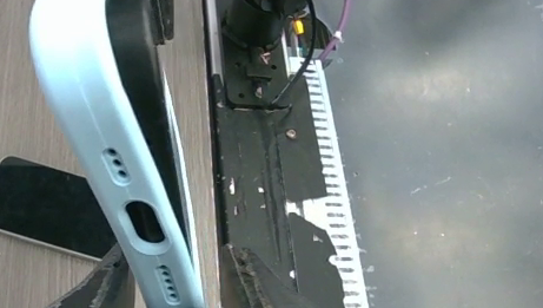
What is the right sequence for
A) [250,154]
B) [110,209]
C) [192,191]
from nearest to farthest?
[110,209]
[192,191]
[250,154]

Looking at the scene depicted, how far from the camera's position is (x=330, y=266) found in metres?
0.481

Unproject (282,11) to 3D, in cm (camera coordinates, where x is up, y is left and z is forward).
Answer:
(13.2, -0.8, 49.2)

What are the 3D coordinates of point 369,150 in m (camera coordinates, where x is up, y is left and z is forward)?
(0.003, -0.101, 0.562)

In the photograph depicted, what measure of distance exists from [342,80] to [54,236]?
0.357 m

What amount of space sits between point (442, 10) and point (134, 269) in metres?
0.692

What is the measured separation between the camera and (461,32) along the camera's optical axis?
0.699 meters

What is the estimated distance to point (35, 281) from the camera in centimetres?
39.0

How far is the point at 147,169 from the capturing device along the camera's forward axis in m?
0.083

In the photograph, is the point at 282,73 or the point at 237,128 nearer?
the point at 237,128

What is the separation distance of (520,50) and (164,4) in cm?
64.3

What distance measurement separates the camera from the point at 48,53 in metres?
0.071

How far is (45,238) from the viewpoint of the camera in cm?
40.3

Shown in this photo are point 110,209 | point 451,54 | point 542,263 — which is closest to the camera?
point 110,209

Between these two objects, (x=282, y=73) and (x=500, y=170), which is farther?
(x=500, y=170)

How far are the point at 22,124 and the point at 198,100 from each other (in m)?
0.176

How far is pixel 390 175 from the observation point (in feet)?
1.820

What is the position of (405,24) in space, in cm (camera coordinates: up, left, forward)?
(15.9, -16.3, 67.6)

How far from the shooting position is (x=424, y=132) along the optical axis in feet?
1.962

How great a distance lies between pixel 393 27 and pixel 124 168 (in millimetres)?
628

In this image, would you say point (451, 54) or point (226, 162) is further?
point (451, 54)

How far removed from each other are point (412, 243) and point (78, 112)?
1.596 feet

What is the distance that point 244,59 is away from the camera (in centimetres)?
55.9
